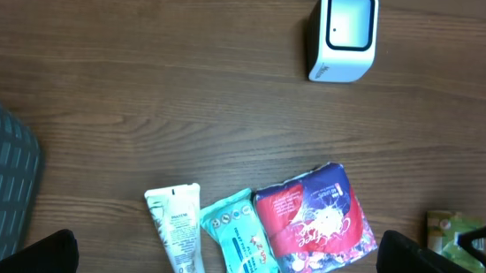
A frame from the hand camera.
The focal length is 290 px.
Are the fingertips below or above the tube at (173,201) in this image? In the image, the fingertips are below the tube at (173,201).
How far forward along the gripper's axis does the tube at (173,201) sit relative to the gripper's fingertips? Something like 9.2 inches.
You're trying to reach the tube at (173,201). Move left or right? Left!
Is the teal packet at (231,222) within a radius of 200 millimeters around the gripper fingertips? no
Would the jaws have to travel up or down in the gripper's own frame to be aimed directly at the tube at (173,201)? The gripper should go down.
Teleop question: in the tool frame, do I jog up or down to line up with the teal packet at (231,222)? Go down.
